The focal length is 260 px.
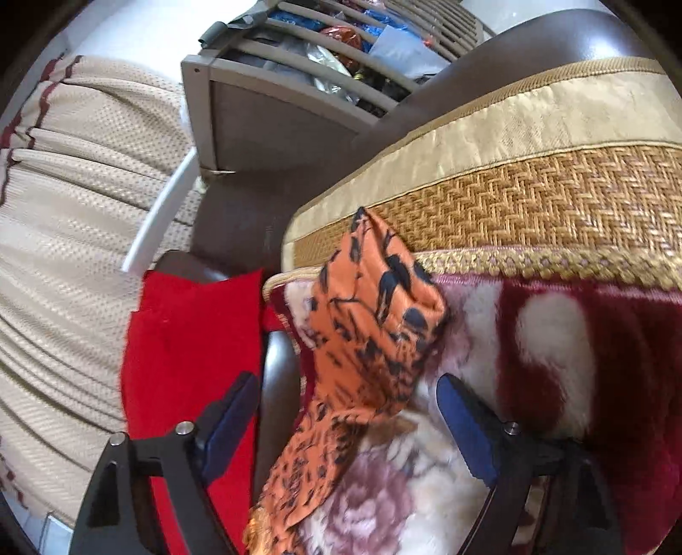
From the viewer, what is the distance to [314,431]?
333mm

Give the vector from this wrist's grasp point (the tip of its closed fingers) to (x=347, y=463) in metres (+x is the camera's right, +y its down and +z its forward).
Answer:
(0.003, 0.137, 0.108)

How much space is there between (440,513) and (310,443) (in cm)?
24.2

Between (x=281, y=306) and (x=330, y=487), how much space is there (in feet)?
0.78

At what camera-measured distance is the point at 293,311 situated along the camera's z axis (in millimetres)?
313

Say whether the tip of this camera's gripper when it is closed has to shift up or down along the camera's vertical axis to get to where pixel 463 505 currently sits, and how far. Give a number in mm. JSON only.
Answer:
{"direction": "down", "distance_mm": 96}

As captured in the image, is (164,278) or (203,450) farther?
(164,278)

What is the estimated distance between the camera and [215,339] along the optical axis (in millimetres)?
480

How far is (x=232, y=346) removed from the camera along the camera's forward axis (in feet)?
1.55

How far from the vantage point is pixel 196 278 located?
1.684ft

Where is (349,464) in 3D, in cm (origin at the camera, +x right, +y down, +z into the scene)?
(0.7, 17.2, 23.5)

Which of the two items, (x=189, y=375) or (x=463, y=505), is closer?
(x=463, y=505)

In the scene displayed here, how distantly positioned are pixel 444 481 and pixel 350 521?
12.8cm

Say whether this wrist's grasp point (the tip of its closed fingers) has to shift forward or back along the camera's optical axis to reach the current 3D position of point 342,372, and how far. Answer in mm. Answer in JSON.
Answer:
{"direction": "forward", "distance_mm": 108}

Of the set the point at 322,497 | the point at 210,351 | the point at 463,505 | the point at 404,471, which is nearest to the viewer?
the point at 463,505

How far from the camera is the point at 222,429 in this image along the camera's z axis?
0.245 ft

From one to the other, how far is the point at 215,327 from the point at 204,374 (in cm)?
11.0

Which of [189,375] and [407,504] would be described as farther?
[189,375]

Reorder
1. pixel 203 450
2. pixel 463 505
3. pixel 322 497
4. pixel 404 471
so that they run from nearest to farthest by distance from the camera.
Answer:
pixel 203 450
pixel 463 505
pixel 404 471
pixel 322 497

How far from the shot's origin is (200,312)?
484 mm

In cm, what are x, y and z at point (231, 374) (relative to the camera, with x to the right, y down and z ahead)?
(-22.2, 14.9, 47.4)

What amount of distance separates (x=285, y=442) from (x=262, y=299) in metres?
0.28

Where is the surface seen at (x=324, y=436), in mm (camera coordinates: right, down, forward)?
(-24, 173, 298)

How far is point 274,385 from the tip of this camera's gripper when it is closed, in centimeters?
37.4

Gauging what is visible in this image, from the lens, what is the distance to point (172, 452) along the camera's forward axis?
55 millimetres

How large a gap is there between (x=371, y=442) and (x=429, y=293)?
0.16 meters

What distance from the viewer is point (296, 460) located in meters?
0.35
